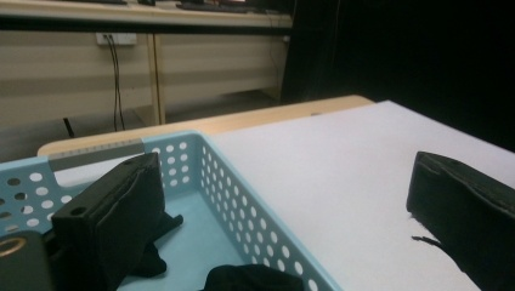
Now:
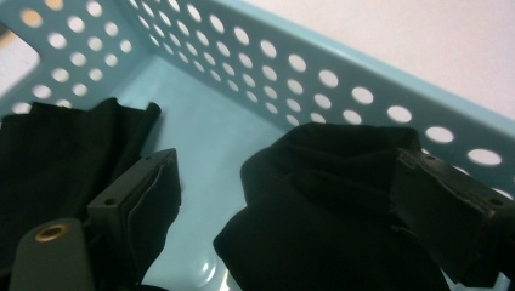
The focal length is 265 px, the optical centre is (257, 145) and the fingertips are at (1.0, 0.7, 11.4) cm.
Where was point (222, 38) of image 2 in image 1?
[236, 198]
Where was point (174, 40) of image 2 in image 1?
[212, 188]
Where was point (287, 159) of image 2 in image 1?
[236, 275]
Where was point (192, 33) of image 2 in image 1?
[223, 189]
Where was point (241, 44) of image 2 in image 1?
[243, 204]
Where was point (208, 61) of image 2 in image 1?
[224, 207]
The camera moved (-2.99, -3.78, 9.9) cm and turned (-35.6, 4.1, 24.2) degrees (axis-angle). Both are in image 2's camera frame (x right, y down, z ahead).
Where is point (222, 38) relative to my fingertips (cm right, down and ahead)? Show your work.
Match in image 1: (236, 198)
Lens distortion: small
Without the rotation = (236, 198) rotated by (35.6, -4.1, -24.2) degrees = (203, 40)
Disparity in x = 203 - 222 = -19 px
Pixels from centre = 203 - 257 = -54 px
Depth = (focal length * move right - pixels from centre * move ahead) / disparity = (265 * (-2.99) - (-54) * 9.9) / (-19) = (-792.35 - (-534.6)) / (-19) = -257.75 / (-19) = 13.6 cm
Right of the camera = (x - centre x) * depth / focal length = (222 - 257) * 13.6 / 265 = -1.8 cm
Down from the camera = (y - centre y) * depth / focal length = (38 - 145) * 13.6 / 265 = -5.5 cm
Offset = (right, down, depth) - fingertips = (-1.8, -5.5, 13.6) - (1.0, 0.7, 11.4) = (-2.8, -6.2, 2.2) cm
Between the fingers? no
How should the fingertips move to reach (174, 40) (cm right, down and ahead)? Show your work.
Match in image 1: (212, 188)
Lens distortion: small
Without the rotation = (212, 188) rotated by (35.6, -4.1, -24.2) degrees = (174, 40)
Disparity in x = 174 - 174 = 0 px, too small to triangulate
Estimated depth: about 16.7 cm
Right of the camera = (x - centre x) * depth / focal length = (174 - 257) * 16.7 / 265 = -5.2 cm
Down from the camera = (y - centre y) * depth / focal length = (40 - 145) * 16.7 / 265 = -6.6 cm
Offset = (right, down, depth) - fingertips = (-5.2, -6.6, 16.7) - (1.0, 0.7, 11.4) = (-6.2, -7.3, 5.3) cm
Between the fingers? no
